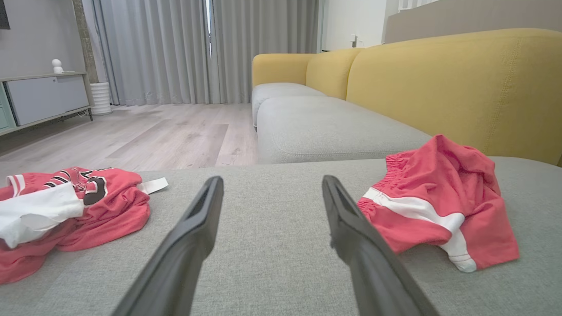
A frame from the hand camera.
- Give me the depth of the surface at (40, 63).
Options: 156 centimetres | 224 centimetres
- 224 centimetres
- Give me the depth of the surface at (158, 49).
Options: 600 centimetres | 1075 centimetres | 334 centimetres
- 334 centimetres
- Give me the depth of the surface at (136, 74).
Options: 339 centimetres | 576 centimetres | 199 centimetres | 979 centimetres
- 339 centimetres
